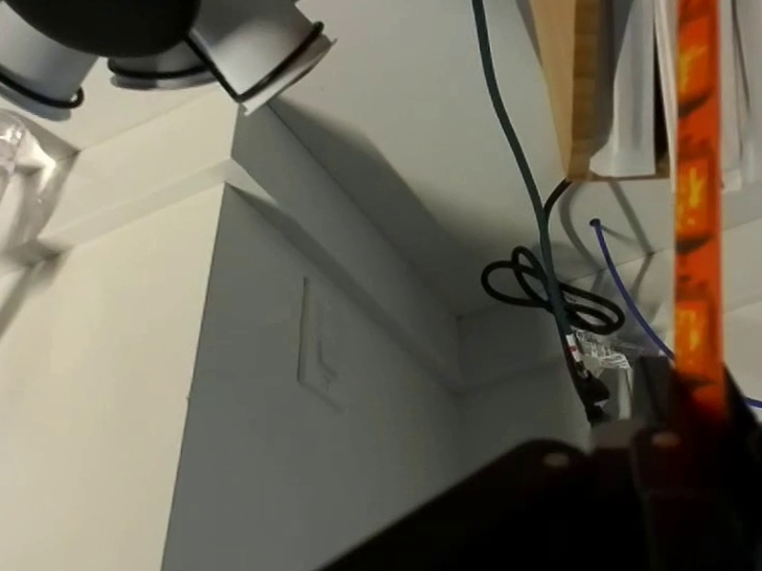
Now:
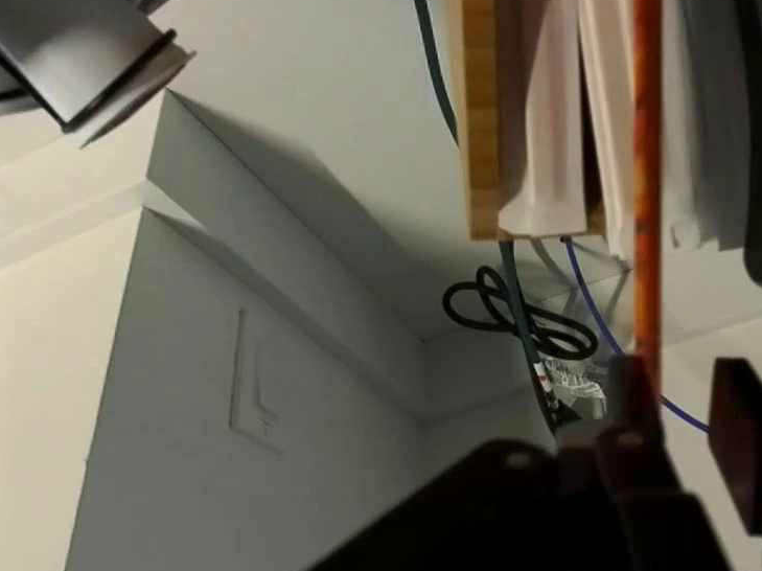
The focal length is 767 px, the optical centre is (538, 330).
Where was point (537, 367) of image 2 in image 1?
[569, 338]
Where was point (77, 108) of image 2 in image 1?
[251, 82]
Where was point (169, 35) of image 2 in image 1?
[319, 26]
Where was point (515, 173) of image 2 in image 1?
[605, 128]
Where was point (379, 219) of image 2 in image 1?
[426, 201]
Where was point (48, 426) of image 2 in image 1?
[149, 371]
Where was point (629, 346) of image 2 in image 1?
[654, 322]
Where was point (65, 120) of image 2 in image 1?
[238, 93]
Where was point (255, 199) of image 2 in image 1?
[316, 180]
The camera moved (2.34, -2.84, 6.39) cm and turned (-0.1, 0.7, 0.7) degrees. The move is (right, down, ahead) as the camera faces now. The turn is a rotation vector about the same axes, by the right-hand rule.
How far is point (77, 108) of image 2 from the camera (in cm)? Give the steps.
In image 1: (251, 82)
Lens distortion: small
Corrected for the turn = (251, 82) rotated by (0.1, -0.7, -0.7) degrees = (237, 83)
Parallax in x = 237 - 77 = 160 px
Pixels from centre = 237 - 538 = -301 px
Depth = (focal length · move right - pixels from centre · move ahead) / parallax = (767 · 2.34 - (-301) · 6.39) / 160 = (1794.78 - (-1923.39)) / 160 = 3718.17 / 160 = 23.2 cm
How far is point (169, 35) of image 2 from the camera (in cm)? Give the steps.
In image 1: (319, 26)
Lens distortion: small
Corrected for the turn = (319, 26) rotated by (0.1, -0.7, -0.7) degrees = (305, 26)
Parallax in x = 305 - 169 = 136 px
Pixels from centre = 305 - 538 = -233 px
Depth = (focal length · move right - pixels from centre · move ahead) / parallax = (767 · 2.34 - (-233) · 6.39) / 136 = (1794.78 - (-1488.87)) / 136 = 3283.65 / 136 = 24.1 cm
